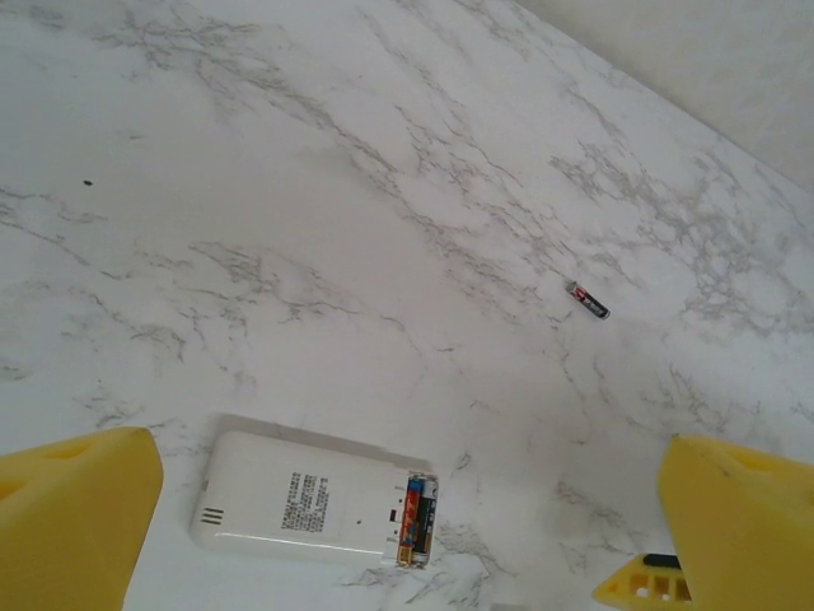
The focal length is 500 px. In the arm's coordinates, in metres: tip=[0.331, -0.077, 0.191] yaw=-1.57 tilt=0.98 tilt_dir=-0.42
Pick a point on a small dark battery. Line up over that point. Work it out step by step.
Small dark battery: at (572, 287)
Going straight down, the gripper lands at: (226, 467)
Error right in the image: about 0.257 m
Error up in the image: about 0.148 m
Image right, in the arm's axes = (cos(yaw), sin(yaw)) = (cos(-1.57), sin(-1.57)) = (0.001, -1.000)
Image up, in the arm's axes = (-sin(yaw), cos(yaw)) = (1.000, 0.001)
Move = error right * image right + error up * image up = 0.257 * (0.001, -1.000) + 0.148 * (1.000, 0.001) = (0.148, -0.257) m
Target = tip + move = (0.331, -0.077) + (0.148, -0.257) = (0.479, -0.334) m
Distance to move = sqrt(0.148^2 + (-0.257)^2) = 0.297 m
Lined up before moving (within 0.02 m)? 0.297 >= 0.02, so no
